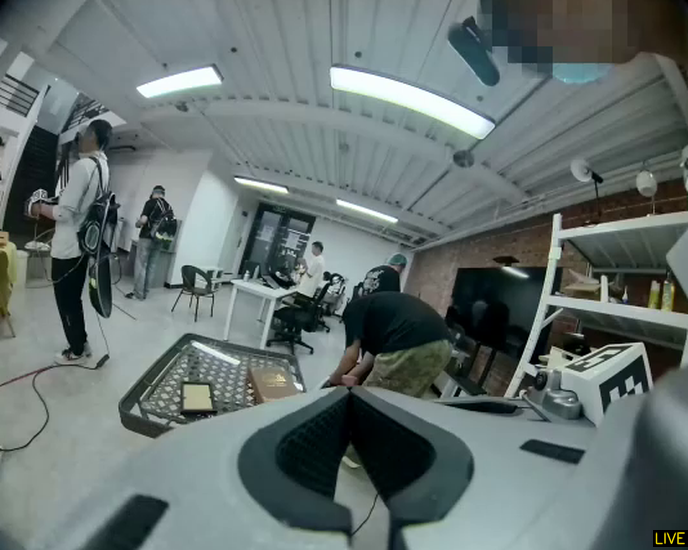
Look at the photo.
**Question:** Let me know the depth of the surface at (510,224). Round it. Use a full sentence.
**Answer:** From the look of it, the surface at (510,224) is 2.1 m from the camera.

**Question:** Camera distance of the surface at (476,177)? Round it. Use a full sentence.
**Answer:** The camera sees the surface at (476,177) at a depth of 1.9 m.

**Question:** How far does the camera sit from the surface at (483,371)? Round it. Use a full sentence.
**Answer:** The surface at (483,371) appears at a camera distance of 1.4 m.

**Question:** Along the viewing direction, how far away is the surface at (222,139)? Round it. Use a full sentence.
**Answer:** The distance between the lens and the surface at (222,139) is 2.8 m.

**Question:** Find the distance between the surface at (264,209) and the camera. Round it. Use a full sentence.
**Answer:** From the lens, the surface at (264,209) is about 4.9 m away.

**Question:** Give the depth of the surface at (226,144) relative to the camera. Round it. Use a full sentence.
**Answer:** Looking through the camera, the surface at (226,144) is about 3.0 m away.

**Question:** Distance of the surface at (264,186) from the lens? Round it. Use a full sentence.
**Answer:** The depth at the surface at (264,186) is 3.6 m.

